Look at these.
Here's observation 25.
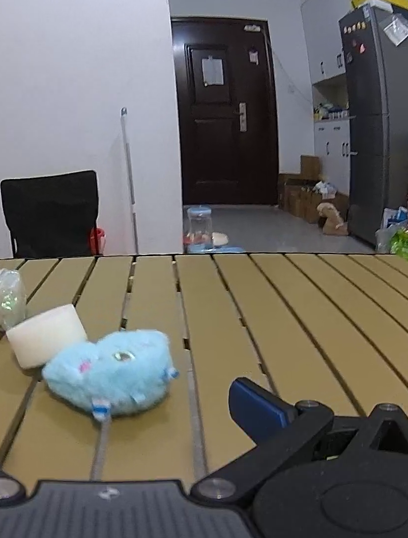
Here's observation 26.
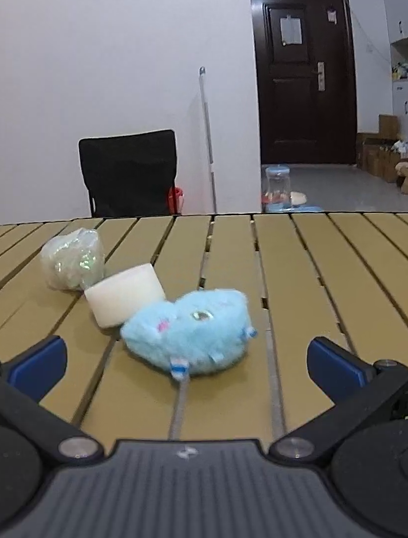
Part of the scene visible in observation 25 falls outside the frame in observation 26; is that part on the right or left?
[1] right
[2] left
1
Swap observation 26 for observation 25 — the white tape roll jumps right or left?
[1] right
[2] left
2
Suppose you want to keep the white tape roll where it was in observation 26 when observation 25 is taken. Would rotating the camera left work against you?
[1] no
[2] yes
1
